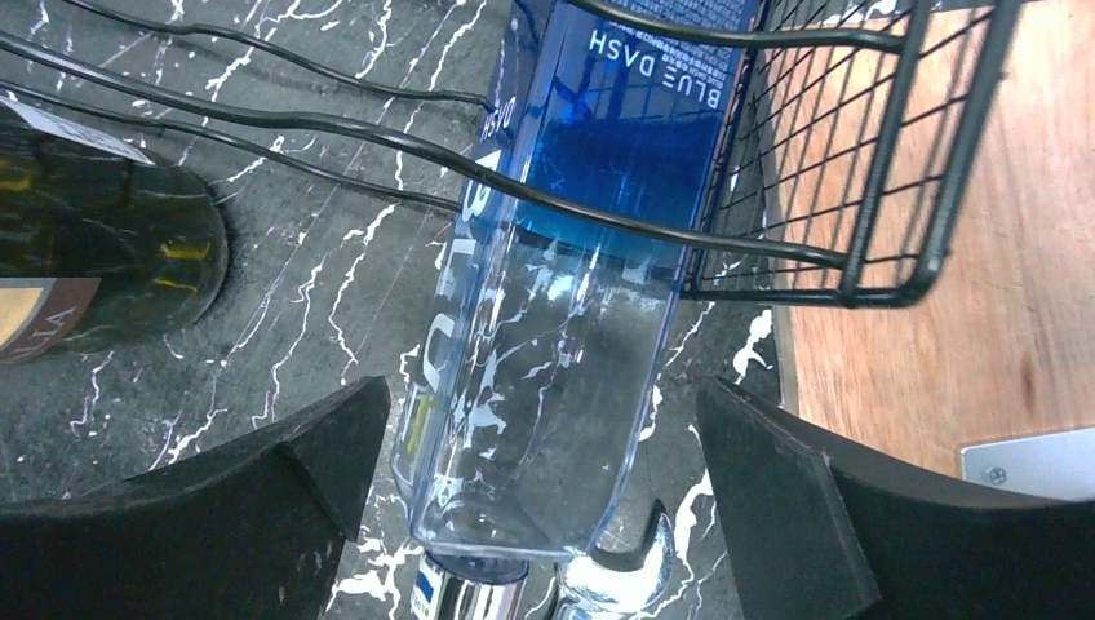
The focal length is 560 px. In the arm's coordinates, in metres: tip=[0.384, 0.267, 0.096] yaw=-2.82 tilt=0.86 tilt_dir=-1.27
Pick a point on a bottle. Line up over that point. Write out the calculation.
Bottle: at (111, 225)
Where the gripper would land: (541, 386)
Gap right in the image ≈ -0.119 m
Gap up in the image ≈ 0.046 m
Image right, in the arm's axes = (cos(yaw), sin(yaw)) = (cos(-2.82), sin(-2.82)) = (-0.949, -0.316)
Image up, in the arm's axes = (-sin(yaw), cos(yaw)) = (0.316, -0.949)
Move = gap right × image right + gap up × image up = -0.119 × (-0.949, -0.316) + 0.046 × (0.316, -0.949) = (0.127, -0.006) m
Goal = tip + move = (0.384, 0.267) + (0.127, -0.006) = (0.511, 0.261) m
Length of the move = √(0.127² + (-0.006)²) = 0.127 m
Already lined up (within 0.02 m)? 0.127 ≥ 0.02, so no
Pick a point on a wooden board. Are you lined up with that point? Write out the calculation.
Wooden board: at (952, 373)
Where the gripper would land: (541, 386)
Gap right in the image ≈ 0.165 m
Gap up in the image ≈ -0.007 m, after correcting for the viewing angle (in raw pixels, the point is above the landing spot)
Image right, in the arm's axes = (cos(yaw), sin(yaw)) = (cos(-2.82), sin(-2.82)) = (-0.949, -0.316)
Image up, in the arm's axes = (-sin(yaw), cos(yaw)) = (0.316, -0.949)
Move = gap right × image right + gap up × image up = 0.165 × (-0.949, -0.316) + (-0.007) × (0.316, -0.949) = (-0.159, -0.045) m
Goal = tip + move = (0.384, 0.267) + (-0.159, -0.045) = (0.225, 0.222) m
Length of the move = √((-0.159)² + (-0.045)²) = 0.165 m
Lined up (within 0.02 m)? 0.165 ≥ 0.02, so no
